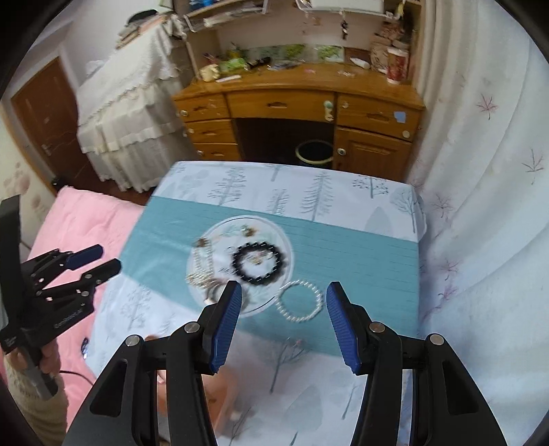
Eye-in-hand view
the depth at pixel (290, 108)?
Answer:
Around 78.0 cm.
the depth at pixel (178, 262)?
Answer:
Around 39.9 cm.
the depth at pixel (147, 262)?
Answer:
Around 40.9 cm.
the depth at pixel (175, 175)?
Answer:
Around 55.2 cm.
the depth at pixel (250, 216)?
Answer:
Around 43.6 cm.
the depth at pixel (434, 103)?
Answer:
Around 49.3 cm.
